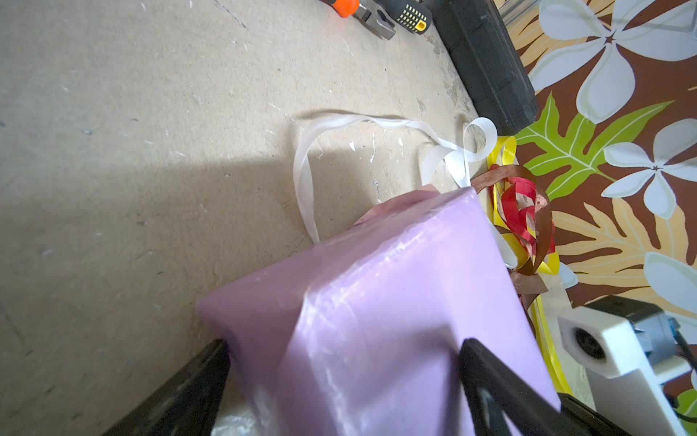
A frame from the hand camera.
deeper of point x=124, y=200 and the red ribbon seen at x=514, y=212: red ribbon seen at x=514, y=212
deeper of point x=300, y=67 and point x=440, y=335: point x=300, y=67
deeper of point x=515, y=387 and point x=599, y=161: point x=599, y=161
